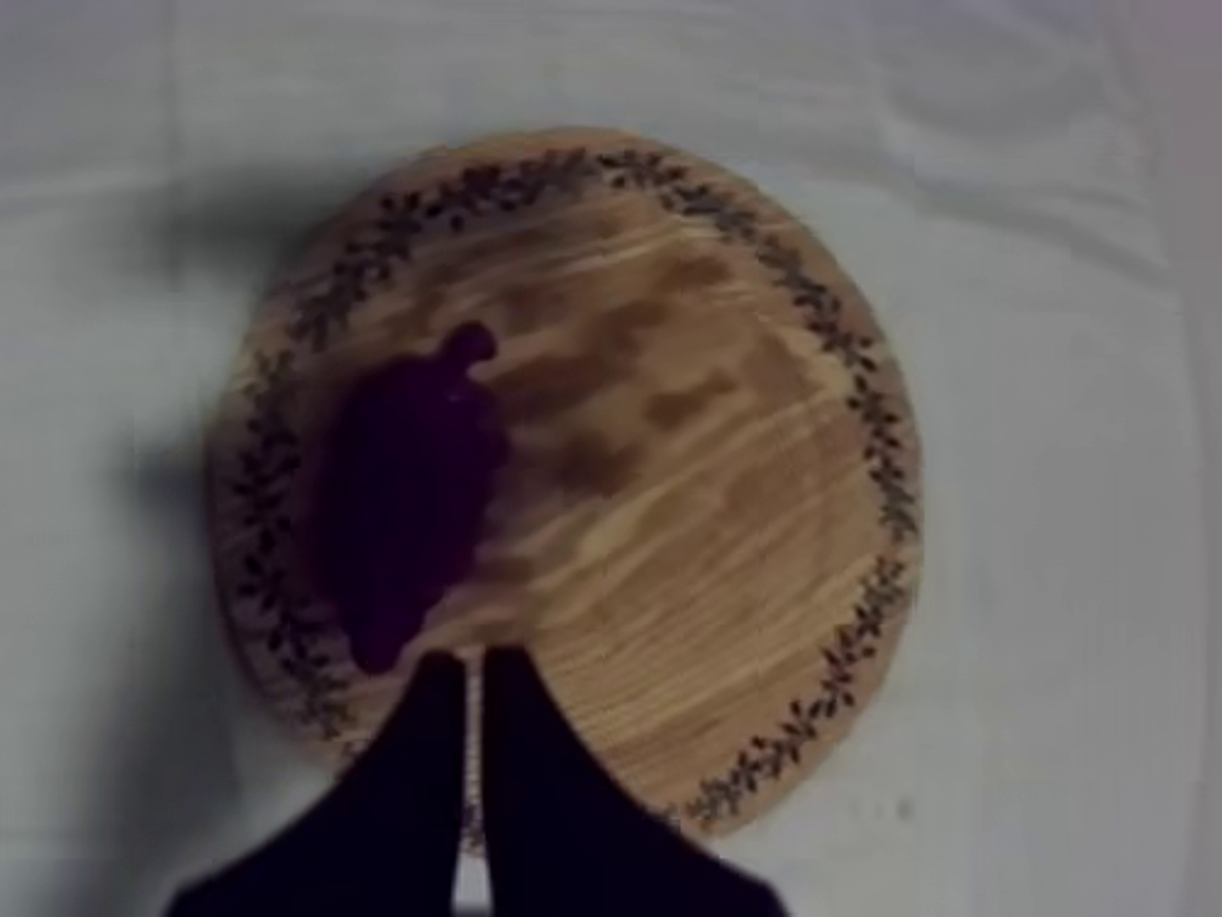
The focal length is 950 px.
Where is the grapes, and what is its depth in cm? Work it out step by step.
Pixel: (406, 508)
Endpoints: (316, 470), (485, 516)
Span in pixels = √((485 - 316)² + (516 - 470)²) = 175 px
Real span ≈ 6.3 cm
Distance from the camera = focal length × real span / span in pixels = 950 × 6.3 / 175 = 34.2 cm
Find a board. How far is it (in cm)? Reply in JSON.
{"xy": [703, 501], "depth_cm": 38.8}
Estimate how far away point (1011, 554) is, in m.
0.421
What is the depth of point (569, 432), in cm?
37.8
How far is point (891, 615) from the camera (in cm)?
39.5
